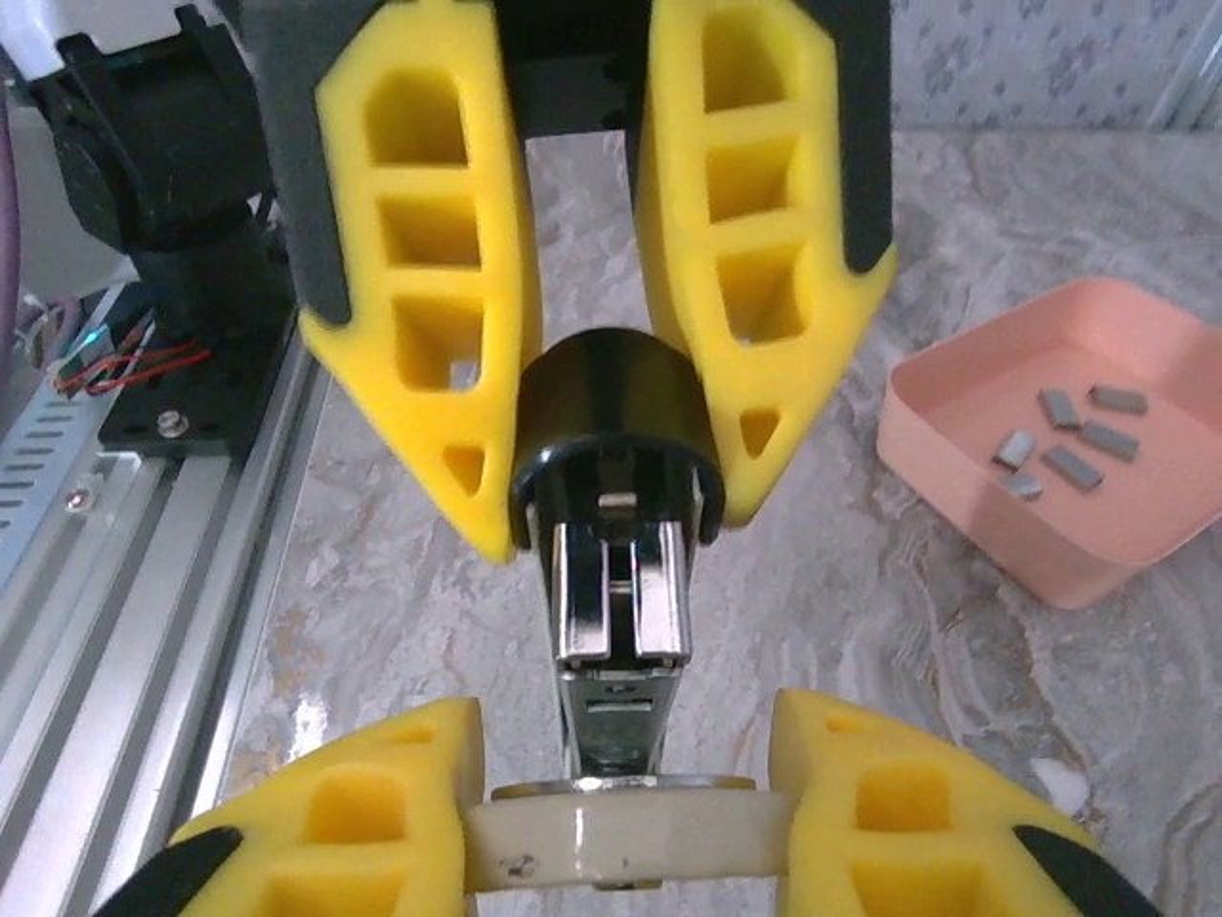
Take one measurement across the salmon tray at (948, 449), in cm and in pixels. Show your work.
Physical span ≈ 13.6 cm
Edge pixels: (1001, 316), (1158, 561)
Apparent span = √((1158 − 1001)² + (561 − 316)²) = 291 px
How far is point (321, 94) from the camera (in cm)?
7.9
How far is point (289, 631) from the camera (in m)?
0.29
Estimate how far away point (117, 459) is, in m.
0.35
